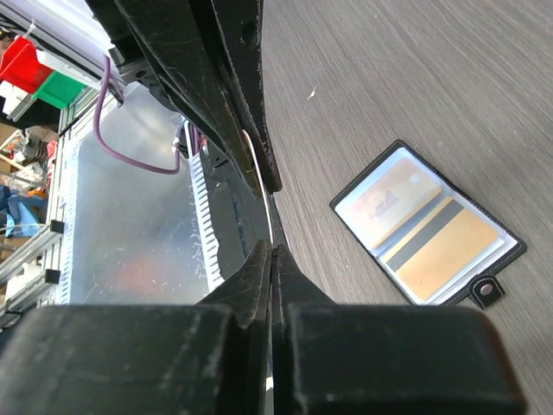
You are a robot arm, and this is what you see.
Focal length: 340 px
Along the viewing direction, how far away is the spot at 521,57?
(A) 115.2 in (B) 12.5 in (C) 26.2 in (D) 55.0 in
B
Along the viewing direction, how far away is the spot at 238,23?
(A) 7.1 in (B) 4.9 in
B
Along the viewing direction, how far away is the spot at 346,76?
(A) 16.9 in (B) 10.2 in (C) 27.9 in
A
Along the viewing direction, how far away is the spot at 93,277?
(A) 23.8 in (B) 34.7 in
A
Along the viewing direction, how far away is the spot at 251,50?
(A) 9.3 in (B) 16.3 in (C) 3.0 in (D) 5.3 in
D
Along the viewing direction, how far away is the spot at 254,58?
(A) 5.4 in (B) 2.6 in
A
